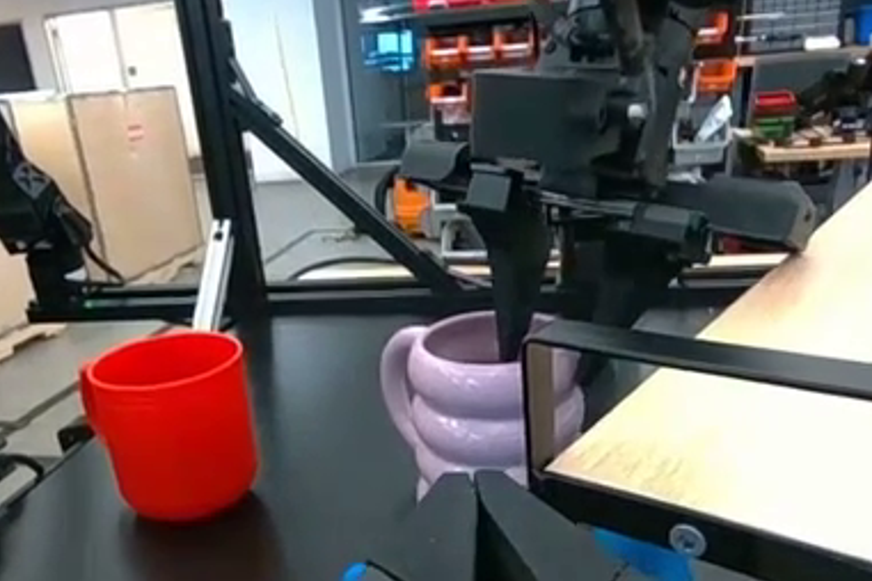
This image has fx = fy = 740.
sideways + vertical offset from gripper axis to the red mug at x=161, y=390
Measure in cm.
To center the red mug at x=161, y=390 on the tool axis, the gripper moves 13.4 centimetres to the left and 9.0 centimetres down.
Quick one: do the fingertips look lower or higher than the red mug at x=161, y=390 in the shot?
In the shot, the fingertips appear lower than the red mug at x=161, y=390.
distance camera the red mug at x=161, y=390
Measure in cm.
The camera is separated from the red mug at x=161, y=390 by 38.8 centimetres.
